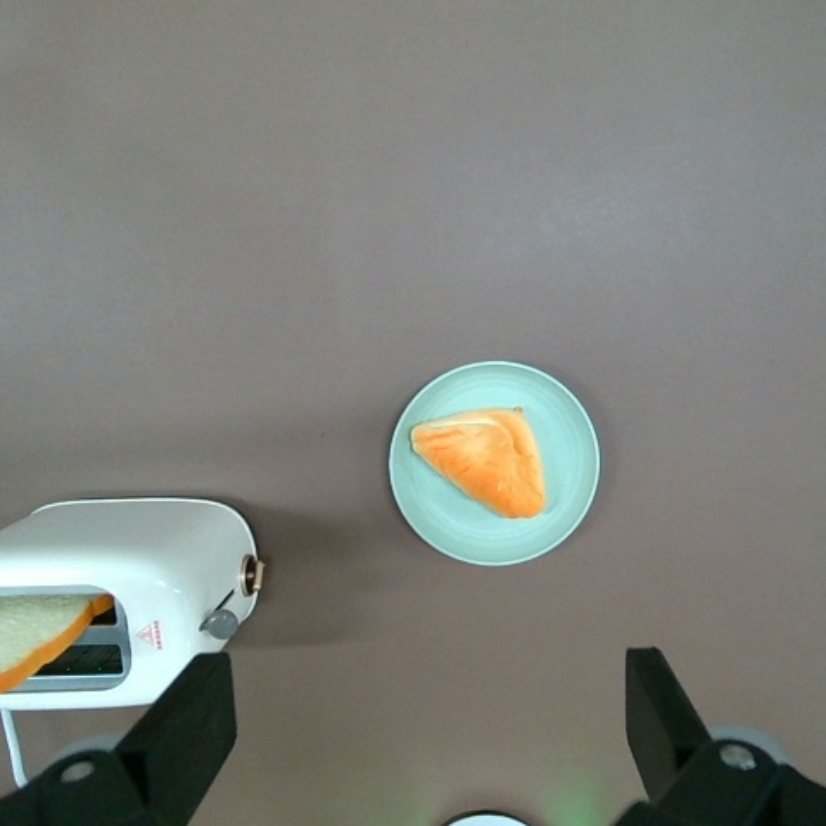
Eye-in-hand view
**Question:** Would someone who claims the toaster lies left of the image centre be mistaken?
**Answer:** no

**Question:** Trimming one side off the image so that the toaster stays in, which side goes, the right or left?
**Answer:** right

